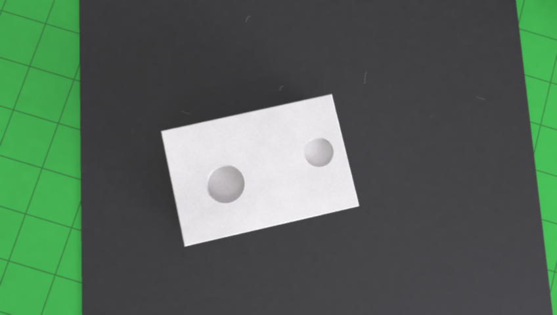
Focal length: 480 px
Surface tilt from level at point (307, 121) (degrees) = 0 degrees
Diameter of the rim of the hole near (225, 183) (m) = 0.018 m
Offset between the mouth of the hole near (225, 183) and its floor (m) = 0.008 m
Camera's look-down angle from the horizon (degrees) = 83 degrees
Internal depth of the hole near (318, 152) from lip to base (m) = 0.004 m
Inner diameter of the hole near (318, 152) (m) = 0.014 m
